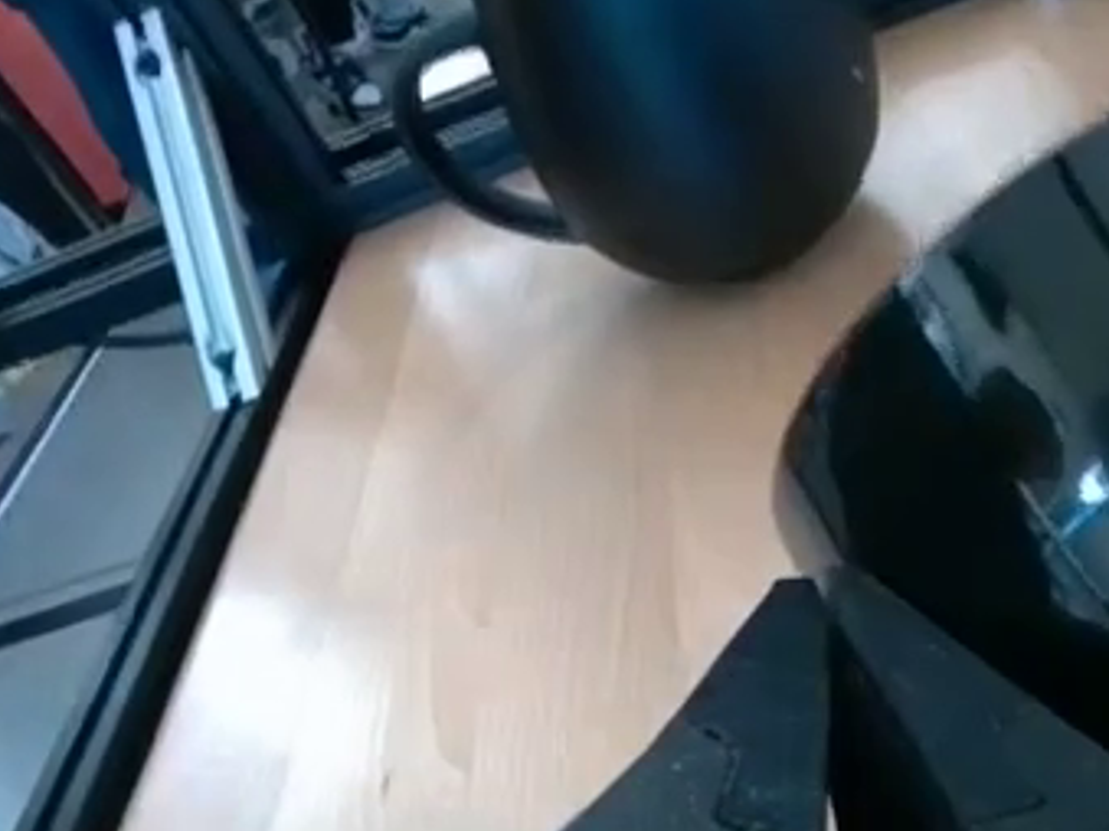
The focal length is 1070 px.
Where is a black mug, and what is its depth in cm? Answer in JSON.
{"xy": [668, 27], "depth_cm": 25.1}
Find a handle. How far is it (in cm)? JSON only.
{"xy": [525, 214], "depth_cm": 33.2}
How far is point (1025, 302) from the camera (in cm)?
9.9
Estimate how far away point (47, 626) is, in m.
1.664
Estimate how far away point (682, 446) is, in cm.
27.4
